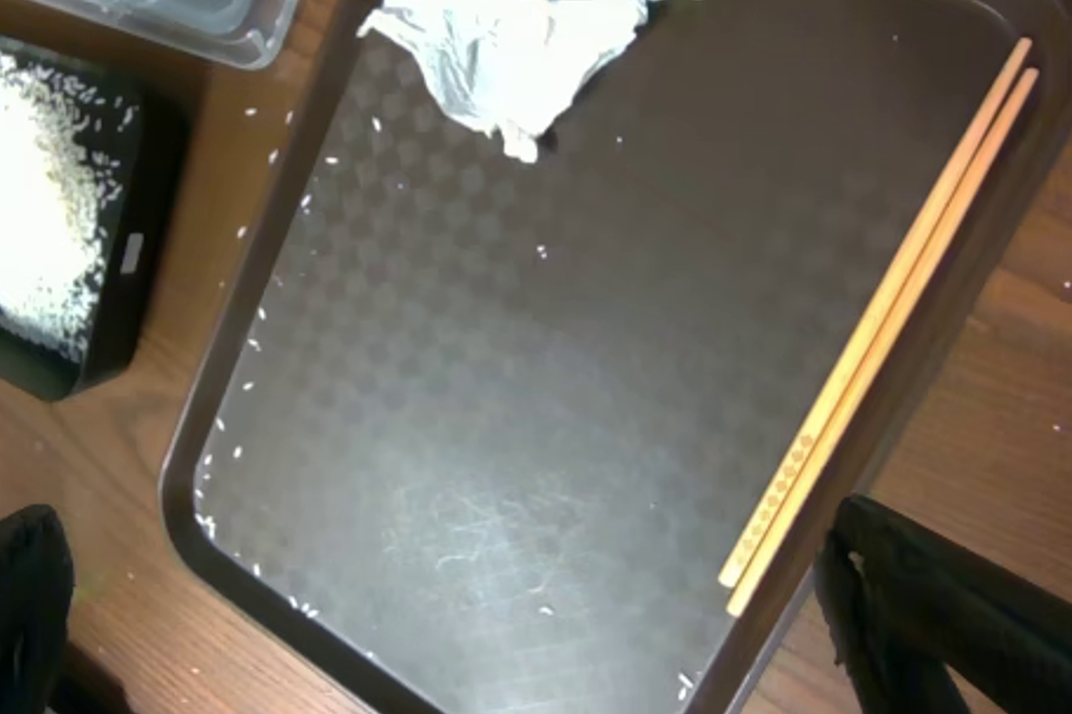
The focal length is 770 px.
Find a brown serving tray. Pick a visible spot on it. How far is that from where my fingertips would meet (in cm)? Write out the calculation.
Where the fingertips would meet: pixel (429, 570), depth ≈ 9.5 cm
Brown serving tray: pixel (493, 418), depth ≈ 36.4 cm
Ahead = object depth - fingertip depth = 36.4 - 9.5 = 26.9 cm
Right of the fingertips ≈ 3.0 cm
Down from the fingertips ≈ 2.7 cm
Total distance = √(ahead² + right² + down²) = √(26.9² + 3.0² + 2.7²) = 27.2 cm
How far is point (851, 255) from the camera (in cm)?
30.5
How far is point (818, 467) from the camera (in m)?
0.310
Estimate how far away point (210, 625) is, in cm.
43.1
